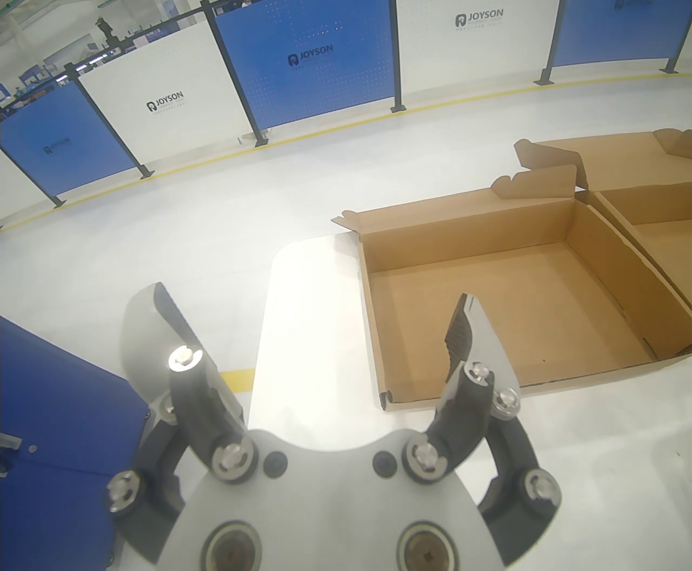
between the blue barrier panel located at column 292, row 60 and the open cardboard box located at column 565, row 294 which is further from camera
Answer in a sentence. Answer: Between the open cardboard box located at column 565, row 294 and the blue barrier panel located at column 292, row 60, the one that lies farther from the camera is the blue barrier panel.
